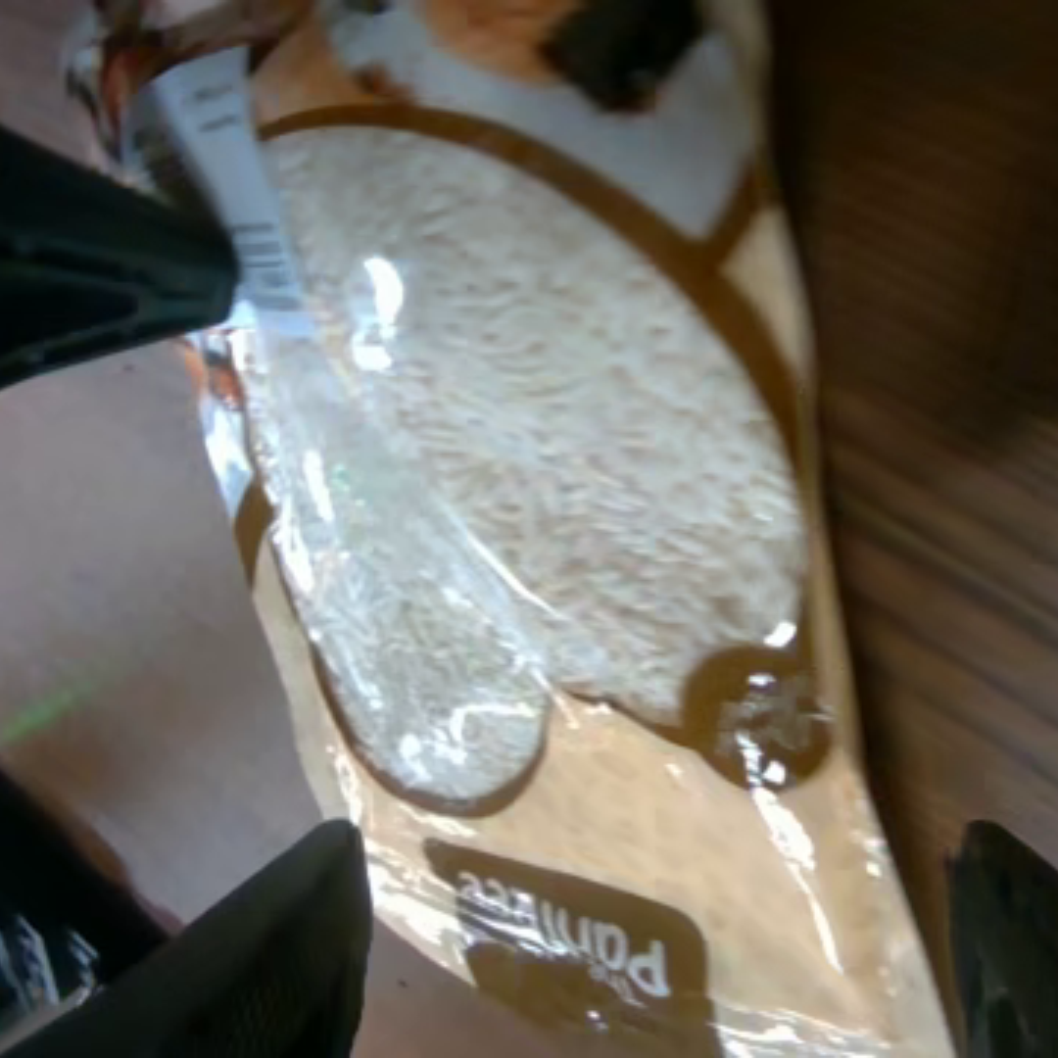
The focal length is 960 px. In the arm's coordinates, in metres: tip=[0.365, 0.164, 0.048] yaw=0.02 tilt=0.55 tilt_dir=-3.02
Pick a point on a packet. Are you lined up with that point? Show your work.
Packet: pixel (501, 368)
Spot straight below the gripper: (826, 647)
Gap right in the picture ≈ -0.049 m
Gap up in the picture ≈ 0.033 m
Picture right, in the arm's axes = (cos(yaw), sin(yaw)) = (cos(0.02), sin(0.02)) = (1.000, 0.020)
Picture up, in the arm's axes = (-sin(yaw), cos(yaw)) = (-0.020, 1.000)
Move = gap right × picture right + gap up × picture up = -0.049 × (1.000, 0.020) + 0.033 × (-0.020, 1.000) = (-0.050, 0.032) m
Target = tip + move = (0.365, 0.164) + (-0.050, 0.032) = (0.315, 0.196) m
Distance to move = √((-0.050)² + 0.032²) = 0.059 m
Lined up (within 0.02 m)? 0.059 ≥ 0.02, so no
